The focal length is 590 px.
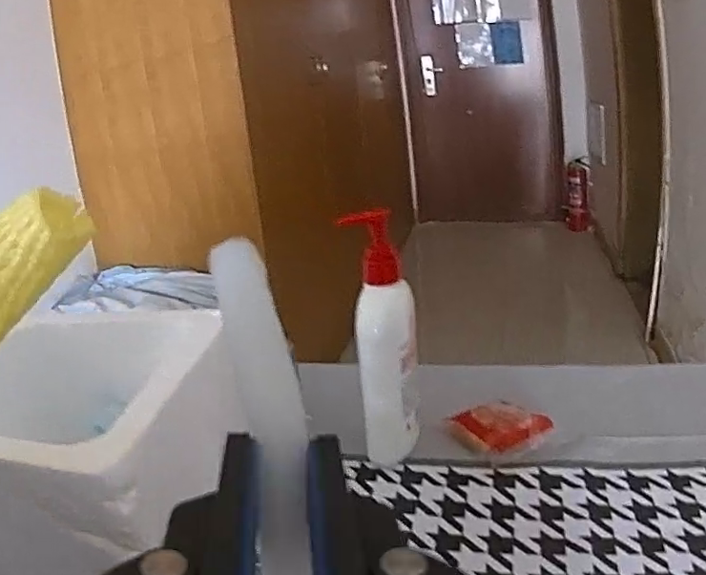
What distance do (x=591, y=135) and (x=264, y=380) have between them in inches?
142.93

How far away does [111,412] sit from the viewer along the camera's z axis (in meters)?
0.376

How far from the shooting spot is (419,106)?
371.8 cm

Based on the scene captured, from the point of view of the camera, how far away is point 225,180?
1506 mm

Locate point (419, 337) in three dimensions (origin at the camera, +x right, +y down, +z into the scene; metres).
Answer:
(0.270, 0.201, 2.357)

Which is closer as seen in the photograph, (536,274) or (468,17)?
(536,274)

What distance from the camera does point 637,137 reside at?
243.6 cm

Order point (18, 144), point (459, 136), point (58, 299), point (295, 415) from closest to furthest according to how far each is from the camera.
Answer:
point (295, 415) < point (18, 144) < point (58, 299) < point (459, 136)

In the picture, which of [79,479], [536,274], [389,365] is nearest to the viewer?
[79,479]

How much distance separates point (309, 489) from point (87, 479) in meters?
0.151

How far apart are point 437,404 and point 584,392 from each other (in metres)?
0.143

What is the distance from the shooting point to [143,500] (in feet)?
0.758

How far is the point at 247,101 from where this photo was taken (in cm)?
145.0

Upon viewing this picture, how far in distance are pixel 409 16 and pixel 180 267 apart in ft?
8.813

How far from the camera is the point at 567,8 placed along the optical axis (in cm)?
325.6

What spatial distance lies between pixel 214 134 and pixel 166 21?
339 millimetres

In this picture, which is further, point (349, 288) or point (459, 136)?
point (459, 136)

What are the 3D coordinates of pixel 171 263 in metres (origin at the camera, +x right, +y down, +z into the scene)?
(-0.525, -0.072, 1.640)

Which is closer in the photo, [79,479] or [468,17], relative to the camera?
[79,479]

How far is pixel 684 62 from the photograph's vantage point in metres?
1.513

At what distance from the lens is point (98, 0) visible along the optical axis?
138.4 centimetres

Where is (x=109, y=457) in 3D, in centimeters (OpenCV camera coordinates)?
(-9.9, 7.0, 21.8)

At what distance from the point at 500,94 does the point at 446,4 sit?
676 mm
